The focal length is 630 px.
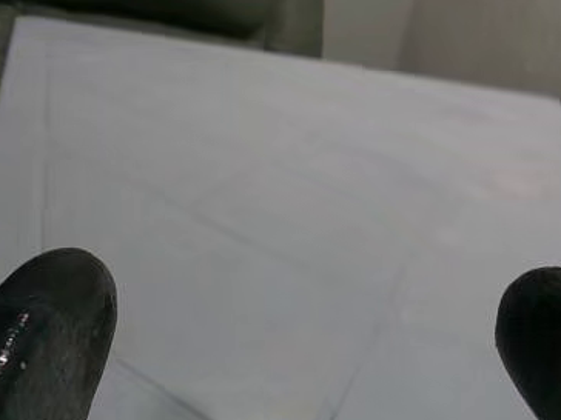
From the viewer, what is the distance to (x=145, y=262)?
25.8 cm

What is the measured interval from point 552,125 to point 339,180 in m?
0.44

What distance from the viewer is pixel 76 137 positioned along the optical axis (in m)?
0.37

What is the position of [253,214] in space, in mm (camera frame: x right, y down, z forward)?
(-13, 3, 325)

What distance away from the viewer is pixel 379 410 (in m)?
0.21

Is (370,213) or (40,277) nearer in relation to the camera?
(40,277)

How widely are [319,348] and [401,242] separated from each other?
0.12 metres

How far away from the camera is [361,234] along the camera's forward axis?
33.5 cm

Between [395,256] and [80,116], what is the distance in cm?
22.1

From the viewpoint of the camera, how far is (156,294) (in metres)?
0.24

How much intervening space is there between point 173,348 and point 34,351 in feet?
0.47

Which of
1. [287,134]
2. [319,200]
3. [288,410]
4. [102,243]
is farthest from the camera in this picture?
[287,134]

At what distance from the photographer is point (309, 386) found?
0.21m

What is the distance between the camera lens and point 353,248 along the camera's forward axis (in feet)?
1.04

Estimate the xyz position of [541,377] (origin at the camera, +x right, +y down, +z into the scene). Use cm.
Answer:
(3.8, 2.4, 9.1)

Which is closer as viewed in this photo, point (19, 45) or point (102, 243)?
point (102, 243)

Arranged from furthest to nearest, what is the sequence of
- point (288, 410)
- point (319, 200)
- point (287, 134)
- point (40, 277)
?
point (287, 134), point (319, 200), point (288, 410), point (40, 277)

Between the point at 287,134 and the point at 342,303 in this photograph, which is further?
the point at 287,134

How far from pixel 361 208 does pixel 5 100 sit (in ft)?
0.77

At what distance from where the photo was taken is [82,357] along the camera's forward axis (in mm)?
86

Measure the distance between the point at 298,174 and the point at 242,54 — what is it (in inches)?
13.40

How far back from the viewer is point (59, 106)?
41.0cm

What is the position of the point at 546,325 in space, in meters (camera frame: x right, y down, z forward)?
(0.038, 0.017, 0.090)
